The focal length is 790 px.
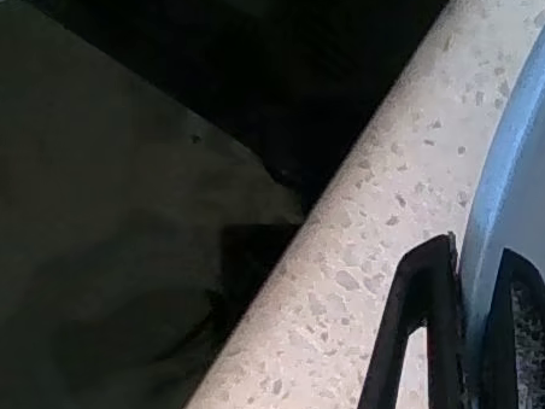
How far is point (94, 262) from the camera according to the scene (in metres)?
0.203

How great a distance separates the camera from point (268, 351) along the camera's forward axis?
0.203 meters

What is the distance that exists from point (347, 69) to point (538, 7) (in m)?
0.051

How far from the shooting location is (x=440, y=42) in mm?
198

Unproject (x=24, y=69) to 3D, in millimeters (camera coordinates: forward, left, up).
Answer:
(200, 58, 31)

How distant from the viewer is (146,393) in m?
0.204

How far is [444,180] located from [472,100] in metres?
0.021

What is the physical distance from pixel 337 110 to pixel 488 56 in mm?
41

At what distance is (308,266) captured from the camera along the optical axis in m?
0.201

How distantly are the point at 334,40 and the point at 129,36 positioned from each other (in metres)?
0.049

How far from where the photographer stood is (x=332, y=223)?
0.201 meters

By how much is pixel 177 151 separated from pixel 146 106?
0.042ft

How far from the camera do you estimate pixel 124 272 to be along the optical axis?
0.203 metres

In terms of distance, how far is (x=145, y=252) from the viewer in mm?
202

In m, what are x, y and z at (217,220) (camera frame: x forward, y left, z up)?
(0.202, 0.013, -0.004)

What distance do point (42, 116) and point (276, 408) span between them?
93 mm

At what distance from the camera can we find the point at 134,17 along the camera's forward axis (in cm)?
20.0

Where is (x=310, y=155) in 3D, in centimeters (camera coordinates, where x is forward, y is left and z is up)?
(20.1, -1.0, 1.2)
